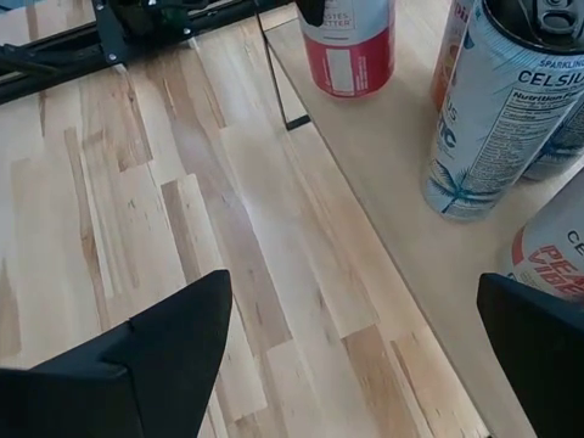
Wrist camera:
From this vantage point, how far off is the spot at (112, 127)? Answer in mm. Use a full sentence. The spot at (112, 127) sits 545 mm from the camera.
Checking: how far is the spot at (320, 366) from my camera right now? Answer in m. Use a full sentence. The spot at (320, 366) is at a depth of 0.386 m.
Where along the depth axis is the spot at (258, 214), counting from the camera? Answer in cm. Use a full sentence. The estimated depth of the spot at (258, 214) from the camera is 46.2 cm.
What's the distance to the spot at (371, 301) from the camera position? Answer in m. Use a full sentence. The distance between the lens and the spot at (371, 301) is 0.403 m.
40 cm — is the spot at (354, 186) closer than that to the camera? Yes.
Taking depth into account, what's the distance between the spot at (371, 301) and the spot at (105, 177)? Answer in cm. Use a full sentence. The spot at (105, 177) lies at a distance from the spot at (371, 301) of about 36.1 cm.
